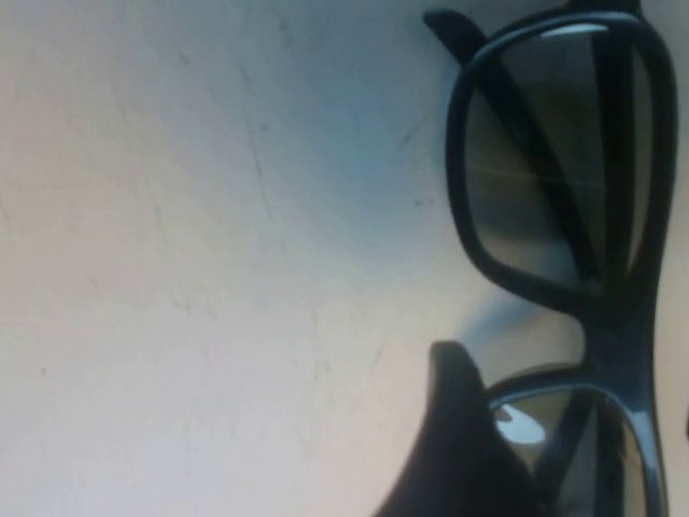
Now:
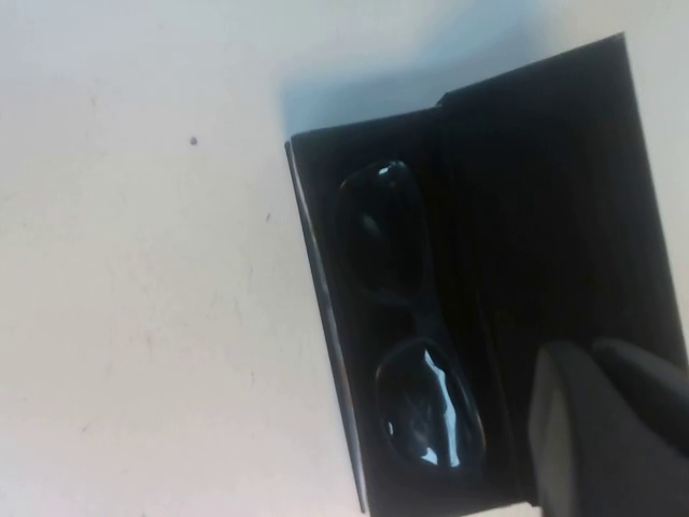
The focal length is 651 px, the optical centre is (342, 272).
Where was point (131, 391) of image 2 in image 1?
out of view
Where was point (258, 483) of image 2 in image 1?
out of view
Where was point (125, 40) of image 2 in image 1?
out of view
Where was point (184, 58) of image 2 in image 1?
out of view
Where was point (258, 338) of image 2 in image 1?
out of view
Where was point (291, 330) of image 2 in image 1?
out of view
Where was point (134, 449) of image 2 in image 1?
out of view
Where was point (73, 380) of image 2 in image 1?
out of view
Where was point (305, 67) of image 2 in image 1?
out of view
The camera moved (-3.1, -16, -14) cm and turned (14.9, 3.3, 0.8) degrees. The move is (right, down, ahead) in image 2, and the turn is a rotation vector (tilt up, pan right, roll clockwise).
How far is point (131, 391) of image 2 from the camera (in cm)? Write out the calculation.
In image 1: out of view, so can't triangulate
Depth ≈ 28.8 cm
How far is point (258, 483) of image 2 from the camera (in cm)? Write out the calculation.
In image 1: out of view, so can't triangulate
Depth ≈ 29.5 cm
